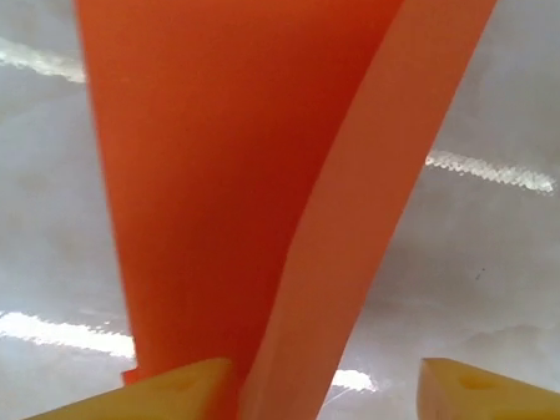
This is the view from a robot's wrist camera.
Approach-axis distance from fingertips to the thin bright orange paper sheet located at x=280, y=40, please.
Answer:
approximately 0.038m
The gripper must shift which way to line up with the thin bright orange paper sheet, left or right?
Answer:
left
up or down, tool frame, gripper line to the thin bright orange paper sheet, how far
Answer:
up: 0.057m
